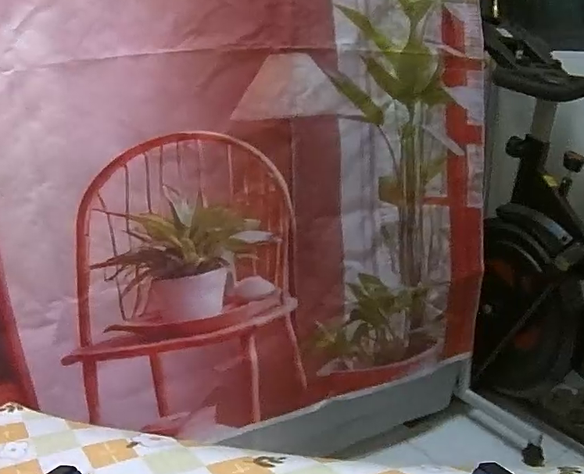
From where this photo was taken, how far away is pixel column 463, row 375? -> 1.44 m
Along the camera's optical axis, how much farther is pixel column 300, row 437 than pixel column 48, row 353? -> 0.30 m
Pixel column 48, row 353 from pixel column 300, row 437, distance? -> 0.58 m
How far is pixel column 463, row 375 from pixel column 559, row 332? -> 0.28 m
Please report the distance between the lens and pixel column 559, row 332. -> 1.29 m
What depth would a depth sensor at the camera report for pixel column 382, row 264? -> 1.23 m
depth of pixel column 113, row 85 -> 0.90 m
